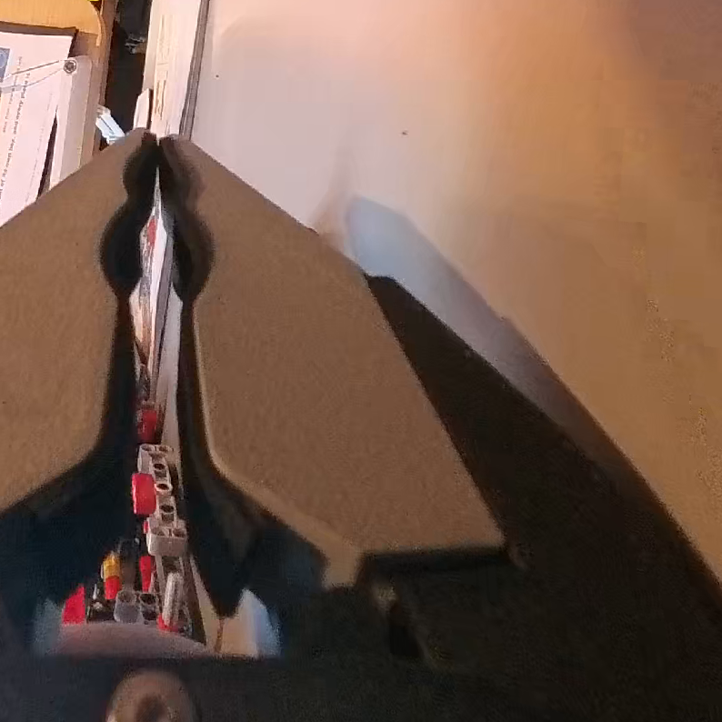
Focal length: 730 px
I need to know: is the spot at pixel (33, 49) nearer the camera than the spot at pixel (215, 708) is? Return a boolean.
False
how far apart the spot at pixel (535, 657) and the spot at pixel (215, 708)
Use a full sentence.
The spot at pixel (535, 657) and the spot at pixel (215, 708) sit about 0.026 metres from each other.
I'm wondering how far the spot at pixel (33, 49) is from the spot at pixel (496, 555). Use a full sentence.
The spot at pixel (496, 555) and the spot at pixel (33, 49) are 0.610 metres apart.
Tell me the distance from the camera to the spot at pixel (535, 657). Use a full sentence.
The z-distance from the camera to the spot at pixel (535, 657) is 0.069 metres.
